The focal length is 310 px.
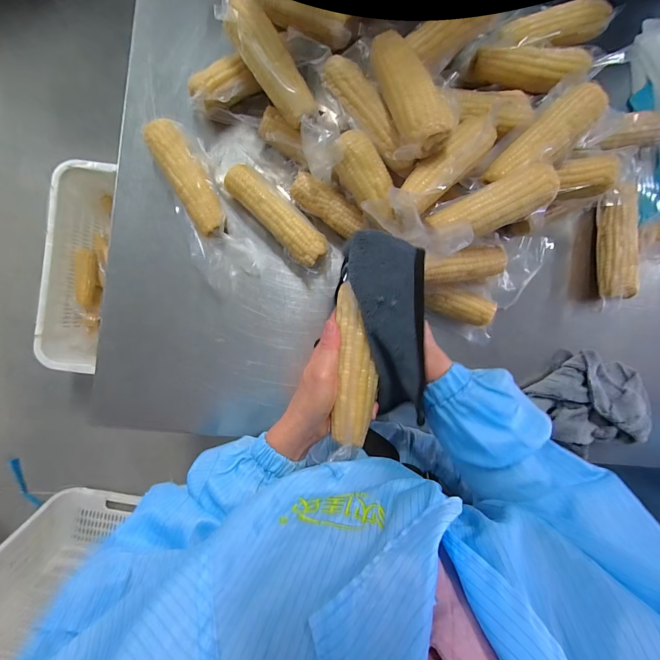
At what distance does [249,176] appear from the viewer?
41.5 centimetres

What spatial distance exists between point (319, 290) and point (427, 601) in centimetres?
37.6

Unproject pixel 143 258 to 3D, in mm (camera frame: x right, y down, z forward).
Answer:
(-262, -101, 440)

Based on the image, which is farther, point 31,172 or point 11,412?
point 31,172

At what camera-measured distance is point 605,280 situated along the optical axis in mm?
479

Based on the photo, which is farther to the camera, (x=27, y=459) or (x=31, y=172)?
(x=31, y=172)

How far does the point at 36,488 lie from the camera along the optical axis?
121.5cm

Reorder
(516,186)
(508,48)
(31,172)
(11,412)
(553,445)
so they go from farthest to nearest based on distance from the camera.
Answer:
(31,172)
(11,412)
(508,48)
(516,186)
(553,445)

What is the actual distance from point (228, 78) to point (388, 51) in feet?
0.676

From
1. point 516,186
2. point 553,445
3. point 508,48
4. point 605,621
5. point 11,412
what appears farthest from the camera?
point 11,412

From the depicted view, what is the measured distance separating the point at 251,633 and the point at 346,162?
42.1cm

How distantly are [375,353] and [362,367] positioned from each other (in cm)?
1.9

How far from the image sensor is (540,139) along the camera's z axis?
37.0cm

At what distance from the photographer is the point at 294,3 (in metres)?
0.384

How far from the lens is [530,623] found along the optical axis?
0.149 meters

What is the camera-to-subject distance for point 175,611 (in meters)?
0.179

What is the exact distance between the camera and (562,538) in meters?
0.225

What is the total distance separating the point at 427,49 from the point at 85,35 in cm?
156.3

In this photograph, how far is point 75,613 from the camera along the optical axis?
21.2cm

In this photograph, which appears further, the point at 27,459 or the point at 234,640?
the point at 27,459

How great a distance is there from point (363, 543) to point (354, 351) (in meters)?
0.160

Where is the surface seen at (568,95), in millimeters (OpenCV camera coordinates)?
(287, -283, 370)

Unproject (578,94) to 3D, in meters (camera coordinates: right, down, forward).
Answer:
(0.295, -0.280, 0.365)
